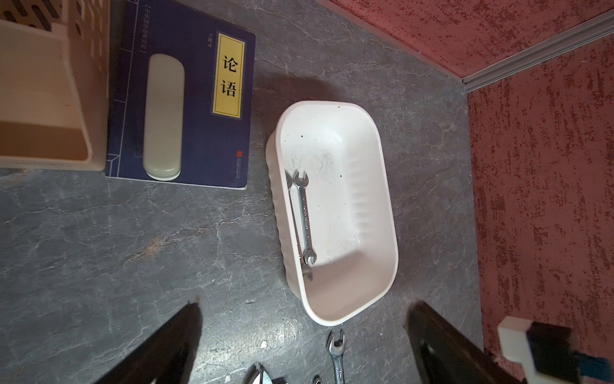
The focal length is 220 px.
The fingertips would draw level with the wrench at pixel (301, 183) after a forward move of 214 millimeters.
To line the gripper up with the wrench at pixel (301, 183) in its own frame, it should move 4 millimeters left and 41 millimeters down.
